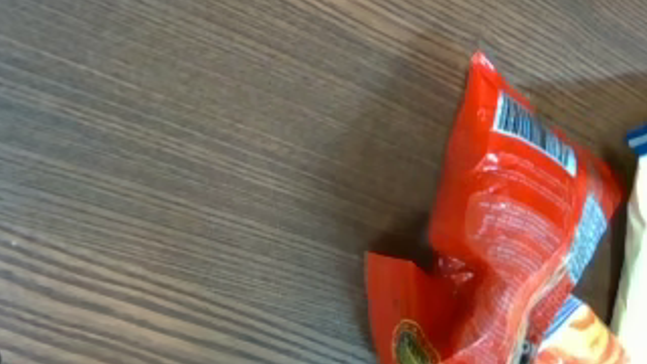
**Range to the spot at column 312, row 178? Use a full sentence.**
The camera sees the spot at column 312, row 178 at a depth of 267 millimetres.

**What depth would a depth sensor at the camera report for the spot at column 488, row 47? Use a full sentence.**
The spot at column 488, row 47 appears at a camera distance of 272 millimetres.

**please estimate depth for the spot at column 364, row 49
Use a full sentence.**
The spot at column 364, row 49 appears at a camera distance of 257 millimetres.

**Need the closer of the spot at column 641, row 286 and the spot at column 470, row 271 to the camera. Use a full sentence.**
From the camera's viewpoint, the closer of the spot at column 641, row 286 and the spot at column 470, row 271 is the spot at column 470, row 271.

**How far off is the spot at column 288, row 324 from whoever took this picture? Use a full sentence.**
The spot at column 288, row 324 is at a depth of 283 millimetres.

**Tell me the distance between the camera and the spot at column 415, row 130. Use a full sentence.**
The spot at column 415, row 130 is at a depth of 274 millimetres.

